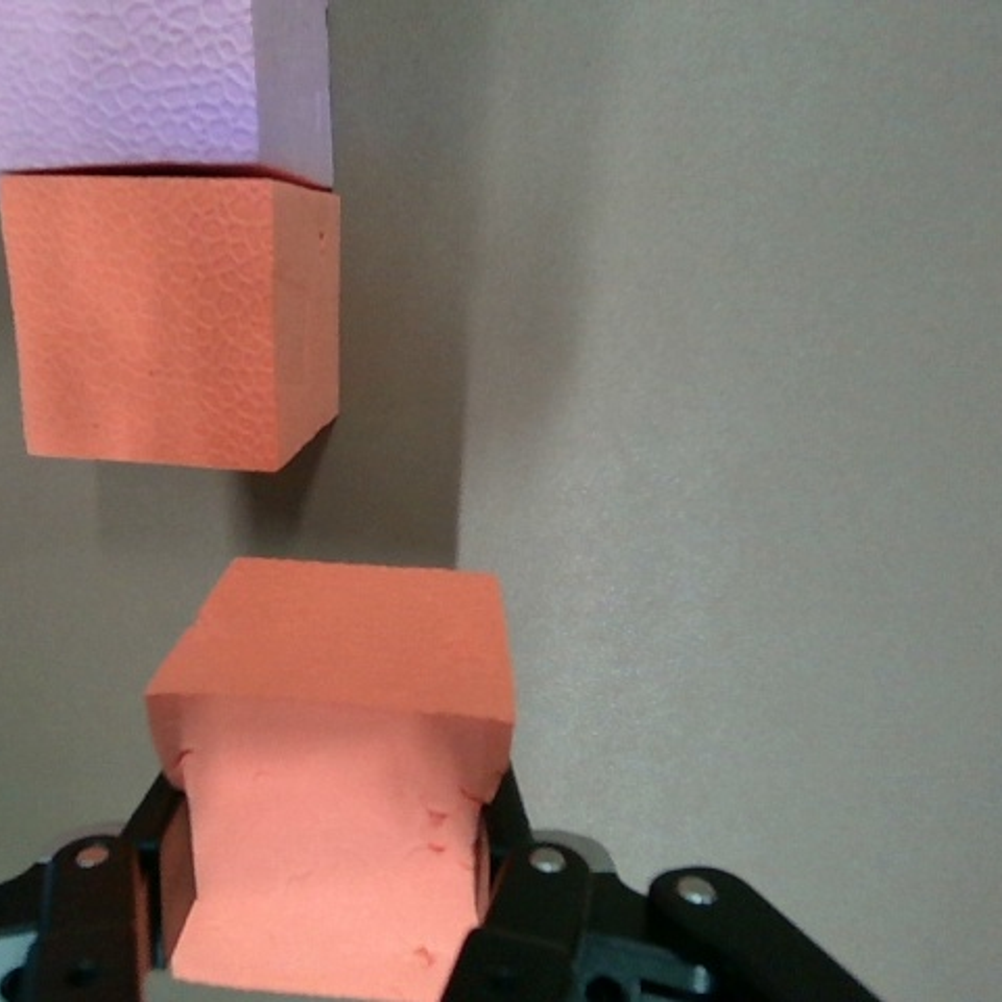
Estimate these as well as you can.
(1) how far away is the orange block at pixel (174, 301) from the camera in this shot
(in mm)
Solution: 165 mm.
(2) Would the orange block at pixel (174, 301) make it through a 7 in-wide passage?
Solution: Yes.
